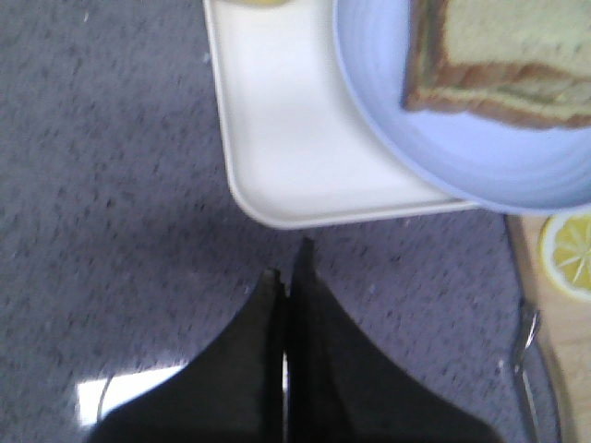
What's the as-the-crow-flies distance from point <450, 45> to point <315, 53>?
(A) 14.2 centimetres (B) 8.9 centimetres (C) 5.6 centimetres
(B)
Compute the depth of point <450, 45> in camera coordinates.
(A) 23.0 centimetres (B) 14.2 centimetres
(A)
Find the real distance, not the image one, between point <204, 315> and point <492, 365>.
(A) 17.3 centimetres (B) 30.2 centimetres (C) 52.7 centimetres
(A)
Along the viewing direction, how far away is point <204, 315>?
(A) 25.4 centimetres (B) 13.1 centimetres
(A)
